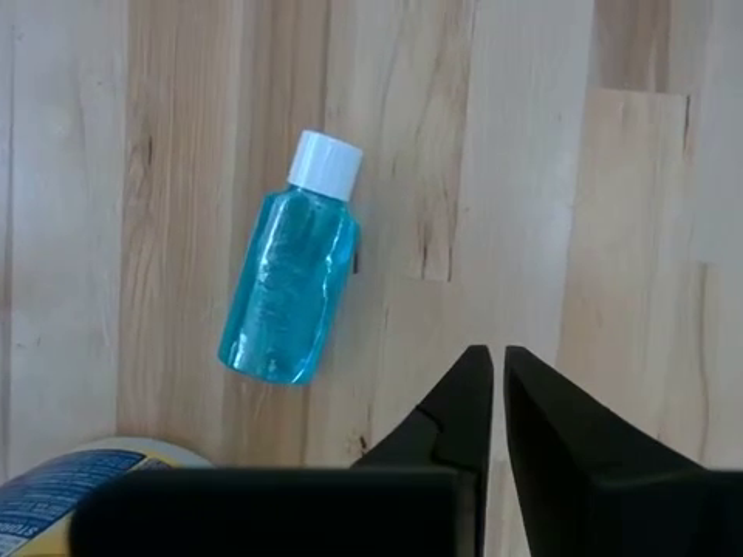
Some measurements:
Measured end to end, the small blue bottle is approximately 89 mm.
The straight-line distance between the small blue bottle seen at (302, 242) and the white cap seen at (327, 157) is 31 mm.
The range from the camera to the small blue bottle is 177 mm.
The camera sees the white cap seen at (327, 157) at a depth of 173 mm.
